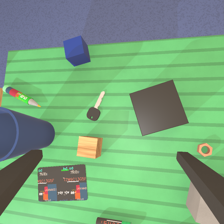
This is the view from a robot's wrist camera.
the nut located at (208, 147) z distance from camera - 21.8 cm
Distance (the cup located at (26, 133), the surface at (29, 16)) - 152.9 cm
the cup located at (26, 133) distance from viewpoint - 19.9 cm
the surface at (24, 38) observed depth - 132.5 cm
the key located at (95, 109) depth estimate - 26.4 cm
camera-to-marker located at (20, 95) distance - 28.5 cm
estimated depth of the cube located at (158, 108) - 19.3 cm
